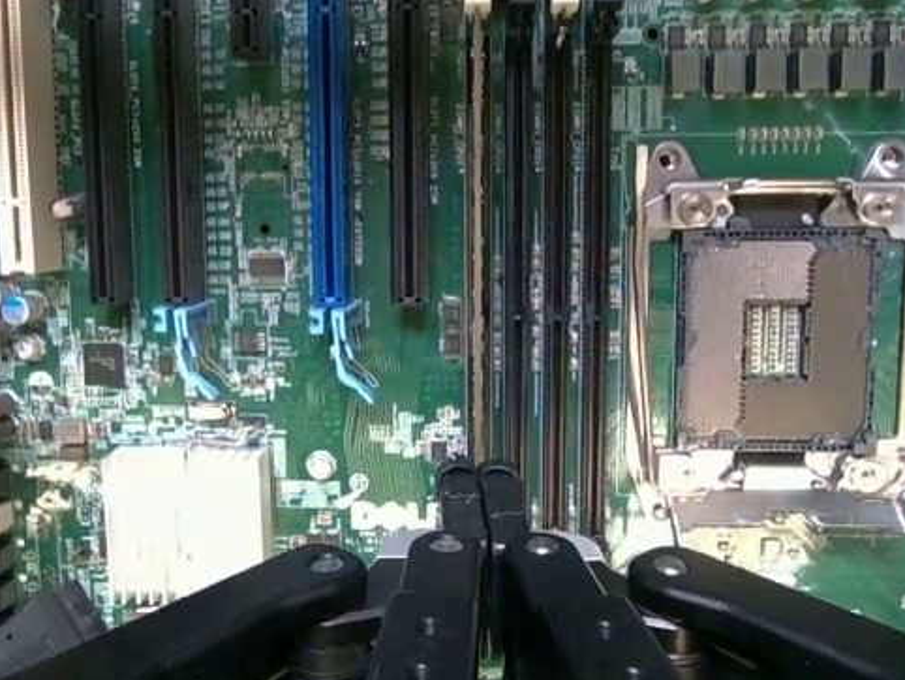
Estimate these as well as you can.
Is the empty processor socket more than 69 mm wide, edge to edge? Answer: no
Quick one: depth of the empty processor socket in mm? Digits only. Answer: 193
